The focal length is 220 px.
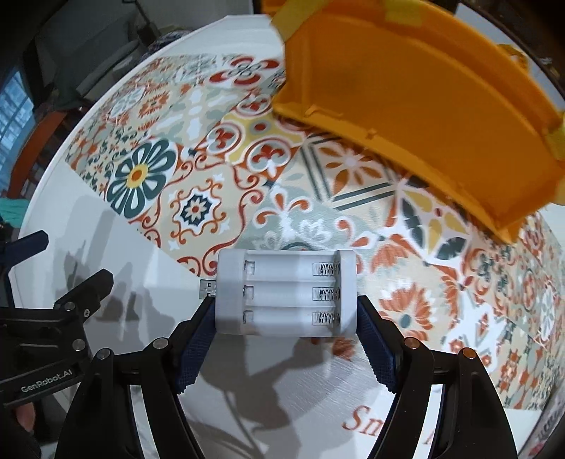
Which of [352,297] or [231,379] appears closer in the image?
[352,297]

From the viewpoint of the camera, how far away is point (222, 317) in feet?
0.336

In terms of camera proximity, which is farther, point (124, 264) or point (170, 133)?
point (170, 133)

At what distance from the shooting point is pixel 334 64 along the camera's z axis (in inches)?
4.46

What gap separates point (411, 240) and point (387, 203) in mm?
36

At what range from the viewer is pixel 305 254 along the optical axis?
0.114 meters

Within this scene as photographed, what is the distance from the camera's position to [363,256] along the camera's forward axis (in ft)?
0.488

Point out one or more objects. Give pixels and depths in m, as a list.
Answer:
- orange fabric organizer bag (417, 102): 0.106 m
- white battery charger (285, 296): 0.109 m

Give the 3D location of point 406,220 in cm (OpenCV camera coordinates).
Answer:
(9.7, -1.8, 15.5)

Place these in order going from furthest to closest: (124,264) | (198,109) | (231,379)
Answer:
(198,109)
(124,264)
(231,379)

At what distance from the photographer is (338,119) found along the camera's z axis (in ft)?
0.541

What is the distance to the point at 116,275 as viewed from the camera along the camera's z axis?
150 millimetres

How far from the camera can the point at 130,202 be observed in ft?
0.557

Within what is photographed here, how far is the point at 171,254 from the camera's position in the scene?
154 millimetres

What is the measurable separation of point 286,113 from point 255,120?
0.036 meters

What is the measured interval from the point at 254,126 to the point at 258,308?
0.167 meters

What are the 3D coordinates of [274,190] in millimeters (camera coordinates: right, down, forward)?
(-8, -41, 165)

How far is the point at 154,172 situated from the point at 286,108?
0.140 metres
